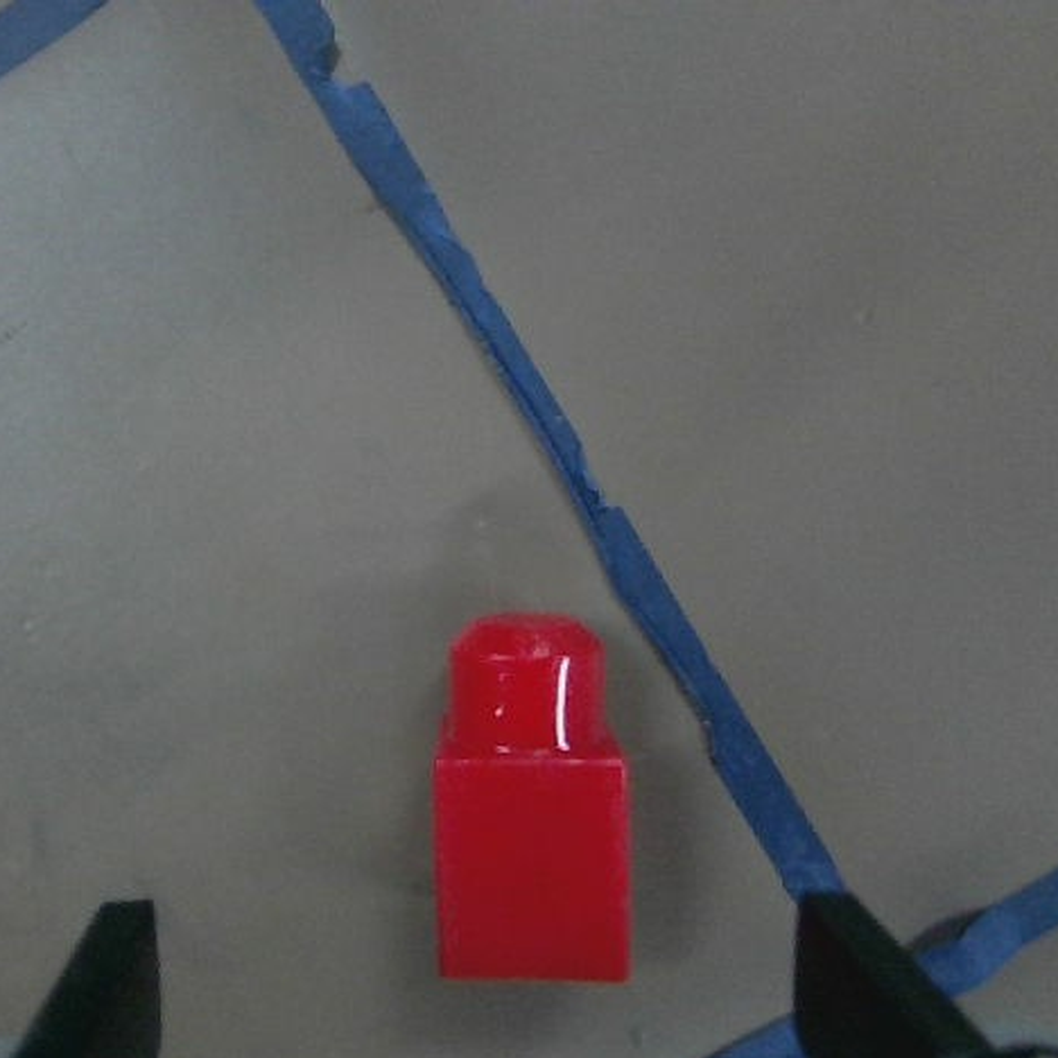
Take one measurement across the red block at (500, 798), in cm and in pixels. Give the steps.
Actual size ≈ 3.1 cm
Edge pixels: (432, 798), (629, 798)
Size in pixels = 629 − 432 = 197 px
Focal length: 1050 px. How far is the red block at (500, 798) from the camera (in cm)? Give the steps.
Distance = focal length × actual size / size in pixels = 1050 × 3.1 / 197 = 16.5 cm
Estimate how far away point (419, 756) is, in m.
0.199
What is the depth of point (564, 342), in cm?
19.1
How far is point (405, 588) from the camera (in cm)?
19.7
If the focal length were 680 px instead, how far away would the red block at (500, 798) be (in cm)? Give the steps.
Distance = focal length × actual size / size in pixels = 680 × 3.1 / 197 = 10.7 cm
